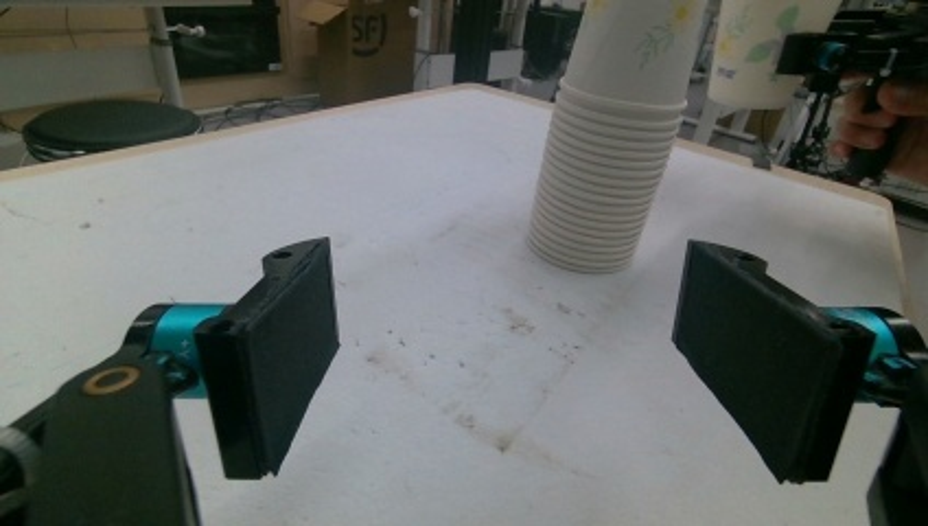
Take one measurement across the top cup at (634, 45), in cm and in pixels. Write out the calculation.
True size ≈ 6.0 cm
Edge pixels: (579, 35), (695, 57)
Apparent size = sqrt((695 - 579)^2 + (57 - 35)^2) = 118 px
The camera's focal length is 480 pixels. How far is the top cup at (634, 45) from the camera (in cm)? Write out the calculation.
Distance from the camera = focal length * true size / apparent size = 480 * 6.0 / 118 = 24.4 cm
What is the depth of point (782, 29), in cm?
29.4
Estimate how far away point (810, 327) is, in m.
0.068
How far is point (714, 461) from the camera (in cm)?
18.7
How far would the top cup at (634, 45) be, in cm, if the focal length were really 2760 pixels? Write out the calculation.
Distance from the camera = focal length * true size / apparent size = 2760 * 6.0 / 118 = 140.3 cm
